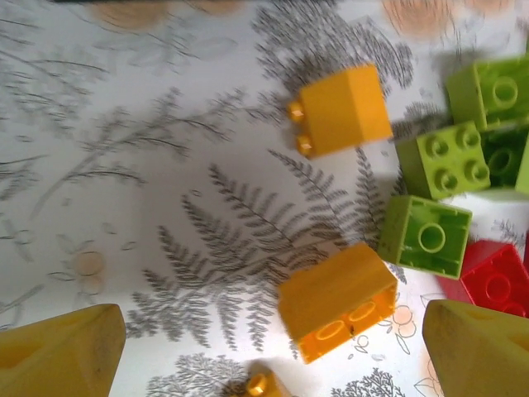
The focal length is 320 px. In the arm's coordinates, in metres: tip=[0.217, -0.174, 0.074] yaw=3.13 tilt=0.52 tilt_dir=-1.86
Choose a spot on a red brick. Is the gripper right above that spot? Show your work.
Red brick: pixel (496, 286)
Spot straight below the gripper: (252, 275)
Offset right in the picture ≈ 0.113 m
Offset up in the picture ≈ -0.006 m
Picture right, in the arm's axes = (cos(yaw), sin(yaw)) = (cos(3.13), sin(3.13)) = (-1.000, 0.012)
Picture up, in the arm's axes = (-sin(yaw), cos(yaw)) = (-0.012, -1.000)
Move = offset right × picture right + offset up × picture up = 0.113 × (-1.000, 0.012) + (-0.006) × (-0.012, -1.000) = (-0.113, 0.007) m
New position = tip + move = (0.217, -0.174) + (-0.113, 0.007) = (0.104, -0.167) m
Distance to move = √((-0.113)² + 0.007²) = 0.113 m
Lined up (within 0.02 m)? 0.113 ≥ 0.02, so no
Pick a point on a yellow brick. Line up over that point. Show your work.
Yellow brick: pixel (337, 298)
Spot straight below the gripper: (252, 275)
Offset right in the picture ≈ 0.030 m
Offset up in the picture ≈ -0.004 m
Picture right, in the arm's axes = (cos(yaw), sin(yaw)) = (cos(3.13), sin(3.13)) = (-1.000, 0.012)
Picture up, in the arm's axes = (-sin(yaw), cos(yaw)) = (-0.012, -1.000)
Move = offset right × picture right + offset up × picture up = 0.030 × (-1.000, 0.012) + (-0.004) × (-0.012, -1.000) = (-0.030, 0.004) m
New position = tip + move = (0.217, -0.174) + (-0.030, 0.004) = (0.187, -0.170) m
Distance to move = √((-0.030)² + 0.004²) = 0.030 m
Already lined up (within 0.02 m)? 0.030 ≥ 0.02, so no
